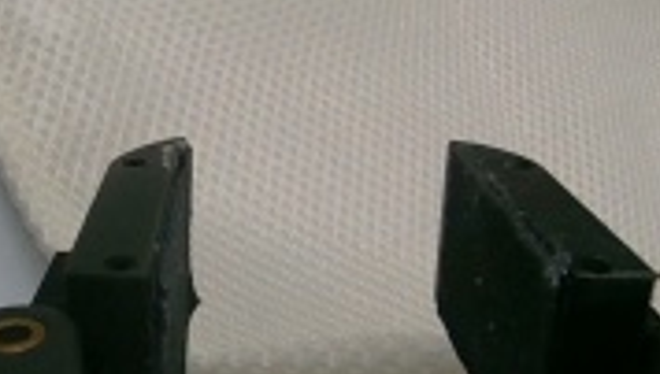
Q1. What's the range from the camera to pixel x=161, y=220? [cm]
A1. approximately 8.6 centimetres

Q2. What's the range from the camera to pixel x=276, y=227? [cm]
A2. approximately 20.5 centimetres

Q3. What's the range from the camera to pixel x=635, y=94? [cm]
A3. approximately 29.5 centimetres

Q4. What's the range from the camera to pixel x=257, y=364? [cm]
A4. approximately 17.9 centimetres

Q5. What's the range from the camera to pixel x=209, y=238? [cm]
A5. approximately 19.4 centimetres

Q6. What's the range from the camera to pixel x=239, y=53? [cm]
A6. approximately 22.5 centimetres

